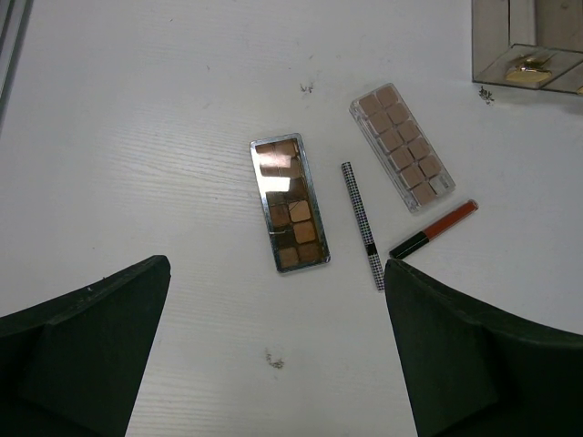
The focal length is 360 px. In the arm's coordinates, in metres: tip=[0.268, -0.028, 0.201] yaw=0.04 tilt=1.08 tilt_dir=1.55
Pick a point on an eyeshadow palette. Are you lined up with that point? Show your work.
Eyeshadow palette: at (280, 163)
Spot straight below the gripper: (258, 280)
Error right in the image ≈ 0.017 m
Error up in the image ≈ 0.111 m
Image right, in the arm's axes = (cos(yaw), sin(yaw)) = (cos(0.04), sin(0.04)) = (0.999, 0.040)
Image up, in the arm's axes = (-sin(yaw), cos(yaw)) = (-0.040, 0.999)
Move = error right * image right + error up * image up = 0.017 * (0.999, 0.040) + 0.111 * (-0.040, 0.999) = (0.013, 0.112) m
New position = tip + move = (0.268, -0.028) + (0.013, 0.112) = (0.281, 0.084) m
Length of the move = sqrt(0.013^2 + 0.112^2) = 0.113 m
Lined up (within 0.02 m)? 0.113 >= 0.02, so no
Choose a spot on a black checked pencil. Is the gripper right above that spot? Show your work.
Black checked pencil: at (347, 168)
Spot straight below the gripper: (258, 280)
Error right in the image ≈ 0.084 m
Error up in the image ≈ 0.108 m
Image right, in the arm's axes = (cos(yaw), sin(yaw)) = (cos(0.04), sin(0.04)) = (0.999, 0.040)
Image up, in the arm's axes = (-sin(yaw), cos(yaw)) = (-0.040, 0.999)
Move = error right * image right + error up * image up = 0.084 * (0.999, 0.040) + 0.108 * (-0.040, 0.999) = (0.080, 0.111) m
New position = tip + move = (0.268, -0.028) + (0.080, 0.111) = (0.348, 0.083) m
Length of the move = sqrt(0.080^2 + 0.111^2) = 0.137 m
Lined up (within 0.02 m)? 0.137 >= 0.02, so no
